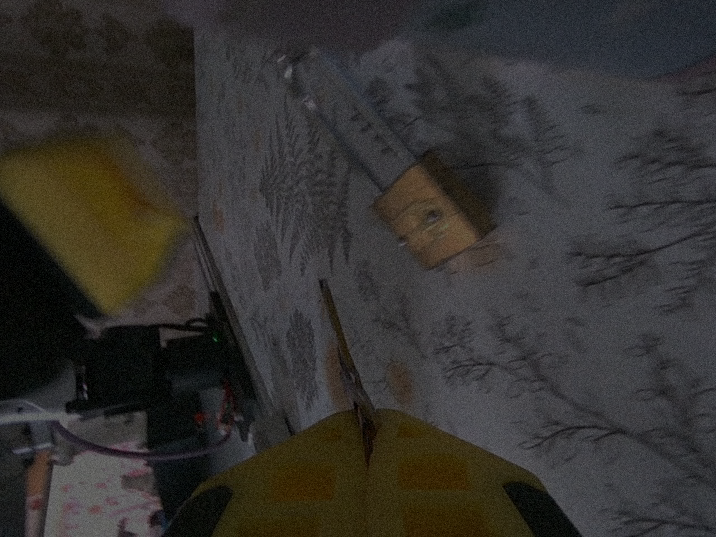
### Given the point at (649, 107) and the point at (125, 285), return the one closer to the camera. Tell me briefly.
It's the point at (649, 107).

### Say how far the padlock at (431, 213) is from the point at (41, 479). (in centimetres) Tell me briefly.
roughly 531 cm

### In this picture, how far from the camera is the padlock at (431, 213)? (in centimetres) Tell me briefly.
Approximately 11 cm.

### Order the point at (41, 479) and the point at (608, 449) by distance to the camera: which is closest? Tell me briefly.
The closer one is the point at (608, 449).

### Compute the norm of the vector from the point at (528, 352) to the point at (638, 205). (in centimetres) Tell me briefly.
My estimate is 4 cm.

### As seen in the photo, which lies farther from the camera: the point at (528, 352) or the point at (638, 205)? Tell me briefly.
It would be the point at (528, 352).

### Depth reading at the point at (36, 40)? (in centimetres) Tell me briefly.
54 cm from the camera.

